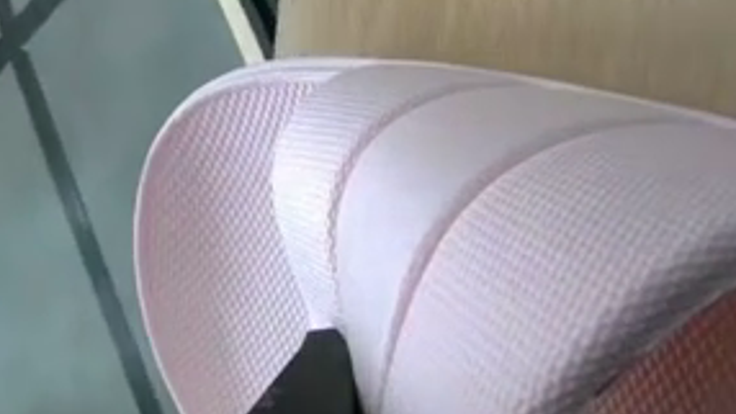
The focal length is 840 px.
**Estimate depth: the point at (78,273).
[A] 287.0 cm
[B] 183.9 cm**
B

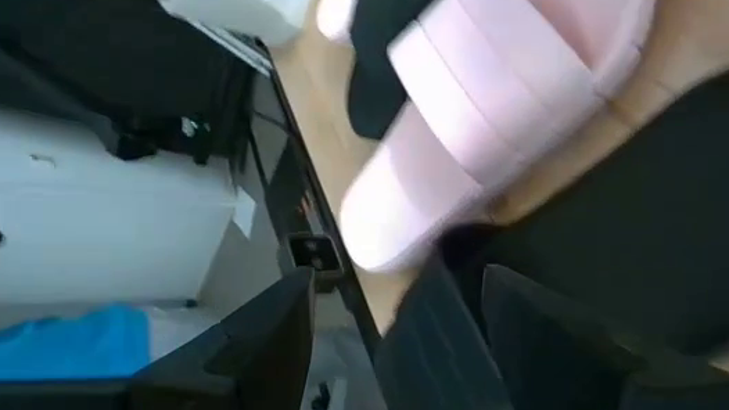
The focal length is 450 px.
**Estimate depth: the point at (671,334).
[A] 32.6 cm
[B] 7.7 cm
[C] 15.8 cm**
C

